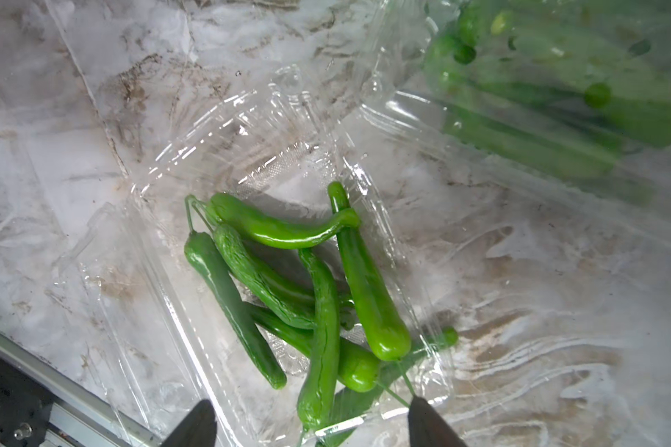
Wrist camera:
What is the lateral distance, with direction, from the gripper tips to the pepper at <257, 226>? 1.4 inches left
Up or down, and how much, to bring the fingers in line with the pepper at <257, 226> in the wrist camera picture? 0.8 inches up
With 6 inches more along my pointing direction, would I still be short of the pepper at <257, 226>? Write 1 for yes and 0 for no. 0
